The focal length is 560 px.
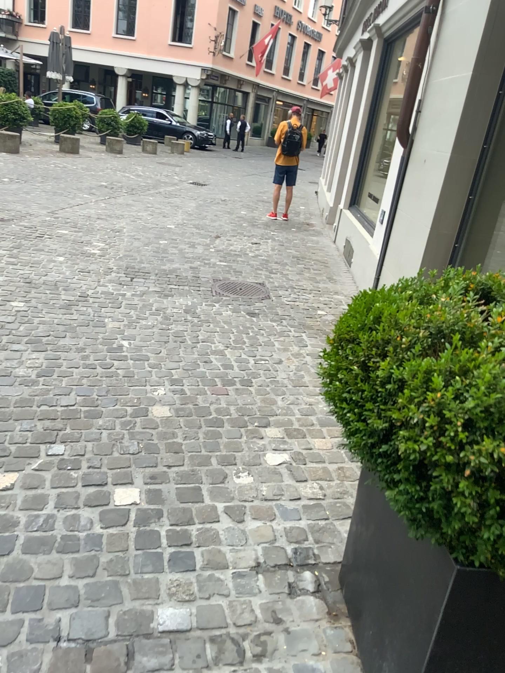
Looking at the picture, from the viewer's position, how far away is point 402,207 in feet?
13.5

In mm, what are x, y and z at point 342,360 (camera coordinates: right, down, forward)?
(216, 74, 1335)

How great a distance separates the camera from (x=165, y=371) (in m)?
3.17

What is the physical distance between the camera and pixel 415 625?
1.20m

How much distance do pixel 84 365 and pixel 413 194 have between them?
256cm

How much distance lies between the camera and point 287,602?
1690 mm

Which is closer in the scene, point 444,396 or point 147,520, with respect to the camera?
point 444,396

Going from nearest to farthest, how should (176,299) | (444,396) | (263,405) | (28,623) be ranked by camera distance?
(444,396)
(28,623)
(263,405)
(176,299)

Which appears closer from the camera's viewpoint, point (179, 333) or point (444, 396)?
point (444, 396)

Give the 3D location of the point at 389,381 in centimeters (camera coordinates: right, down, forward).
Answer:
(27, 10, 111)

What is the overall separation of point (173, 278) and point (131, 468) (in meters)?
2.87

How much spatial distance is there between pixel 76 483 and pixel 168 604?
0.67 meters

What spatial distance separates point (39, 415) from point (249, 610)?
1.38m

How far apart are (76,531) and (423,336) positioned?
4.55 ft

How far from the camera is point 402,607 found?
127 cm

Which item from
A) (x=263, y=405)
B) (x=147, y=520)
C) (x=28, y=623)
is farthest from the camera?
(x=263, y=405)

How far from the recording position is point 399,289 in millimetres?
1377

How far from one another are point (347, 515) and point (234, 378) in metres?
1.23

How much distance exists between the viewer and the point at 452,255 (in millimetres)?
3572

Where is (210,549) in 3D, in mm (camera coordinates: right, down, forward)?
(-137, 736, 1865)

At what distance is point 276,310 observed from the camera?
14.8ft

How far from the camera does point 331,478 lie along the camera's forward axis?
231 cm
